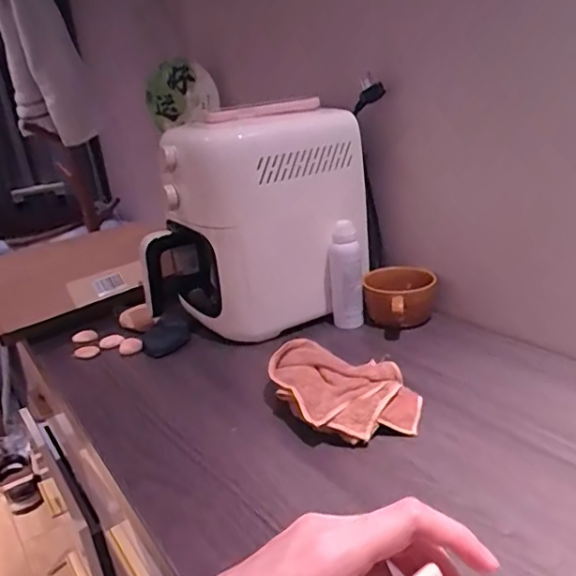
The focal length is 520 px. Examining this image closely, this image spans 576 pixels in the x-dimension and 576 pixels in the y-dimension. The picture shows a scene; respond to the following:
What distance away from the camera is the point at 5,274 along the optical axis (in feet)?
2.983

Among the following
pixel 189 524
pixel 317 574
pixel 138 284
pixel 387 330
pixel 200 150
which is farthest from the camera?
pixel 138 284

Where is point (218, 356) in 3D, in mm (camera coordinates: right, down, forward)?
(-96, 94, 717)

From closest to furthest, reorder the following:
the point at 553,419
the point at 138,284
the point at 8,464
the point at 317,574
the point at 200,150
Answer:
the point at 317,574 < the point at 553,419 < the point at 200,150 < the point at 138,284 < the point at 8,464

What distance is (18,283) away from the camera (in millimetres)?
904

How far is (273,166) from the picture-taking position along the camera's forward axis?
25.97 inches

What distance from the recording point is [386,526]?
0.745 ft

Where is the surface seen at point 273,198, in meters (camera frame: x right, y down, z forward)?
(-0.019, -0.116, 0.675)

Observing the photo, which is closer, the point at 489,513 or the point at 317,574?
the point at 317,574

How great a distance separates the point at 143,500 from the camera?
491 mm

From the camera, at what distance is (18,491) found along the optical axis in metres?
1.469

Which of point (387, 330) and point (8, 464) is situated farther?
point (8, 464)

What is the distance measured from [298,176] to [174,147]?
168 mm

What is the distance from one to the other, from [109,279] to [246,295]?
0.283m

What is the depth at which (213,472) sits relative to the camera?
1.640 feet

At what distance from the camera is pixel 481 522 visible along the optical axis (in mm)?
414

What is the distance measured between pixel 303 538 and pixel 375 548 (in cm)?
3.2

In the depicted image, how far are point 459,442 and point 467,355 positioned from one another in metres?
0.175

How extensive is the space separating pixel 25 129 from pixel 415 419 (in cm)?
96.9

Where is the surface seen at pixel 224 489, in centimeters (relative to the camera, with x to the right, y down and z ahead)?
(-5.8, 18.4, 47.8)

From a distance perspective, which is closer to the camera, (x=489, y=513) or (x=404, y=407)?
(x=489, y=513)

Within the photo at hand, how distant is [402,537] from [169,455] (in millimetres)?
367

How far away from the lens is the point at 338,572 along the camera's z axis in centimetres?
22.1
